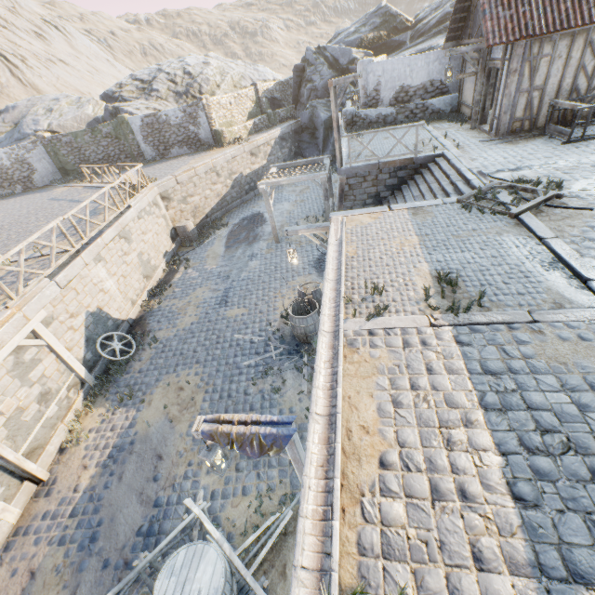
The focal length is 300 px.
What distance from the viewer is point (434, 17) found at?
2453cm

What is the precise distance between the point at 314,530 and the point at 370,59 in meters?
20.0

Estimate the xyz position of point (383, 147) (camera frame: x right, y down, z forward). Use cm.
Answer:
(393, -686, 1360)

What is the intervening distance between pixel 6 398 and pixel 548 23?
1738 cm

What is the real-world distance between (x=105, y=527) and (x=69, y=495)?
148 cm

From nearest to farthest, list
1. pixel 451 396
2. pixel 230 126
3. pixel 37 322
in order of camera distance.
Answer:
pixel 451 396 → pixel 37 322 → pixel 230 126

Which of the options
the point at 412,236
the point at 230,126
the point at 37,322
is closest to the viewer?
the point at 412,236

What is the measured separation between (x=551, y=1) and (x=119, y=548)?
1876 centimetres

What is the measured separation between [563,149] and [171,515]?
14797 millimetres

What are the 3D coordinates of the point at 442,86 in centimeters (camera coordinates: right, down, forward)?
(753, -1097, 1550)

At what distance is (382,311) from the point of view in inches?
202

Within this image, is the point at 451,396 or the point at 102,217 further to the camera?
the point at 102,217

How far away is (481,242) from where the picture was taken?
20.7ft

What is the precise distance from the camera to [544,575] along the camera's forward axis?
7.93 ft

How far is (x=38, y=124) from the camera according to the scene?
23.1 meters

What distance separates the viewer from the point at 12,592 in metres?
5.75

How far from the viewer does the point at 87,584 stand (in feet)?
18.5

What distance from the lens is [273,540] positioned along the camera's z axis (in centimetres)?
529

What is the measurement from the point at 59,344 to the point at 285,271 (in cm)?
818

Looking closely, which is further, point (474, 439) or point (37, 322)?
point (37, 322)

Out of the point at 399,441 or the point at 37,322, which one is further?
the point at 37,322

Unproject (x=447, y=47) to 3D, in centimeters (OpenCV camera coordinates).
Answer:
(711, -1181, 1408)

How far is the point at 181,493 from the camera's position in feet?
21.7
